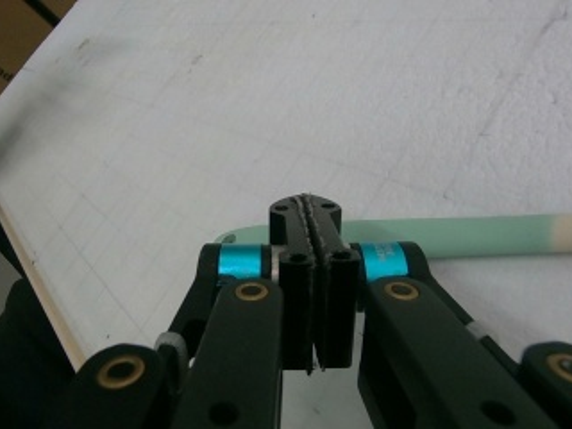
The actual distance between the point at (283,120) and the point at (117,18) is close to 0.32 m.
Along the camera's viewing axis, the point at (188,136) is 0.21 m out.
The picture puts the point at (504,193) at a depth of 0.11 m.
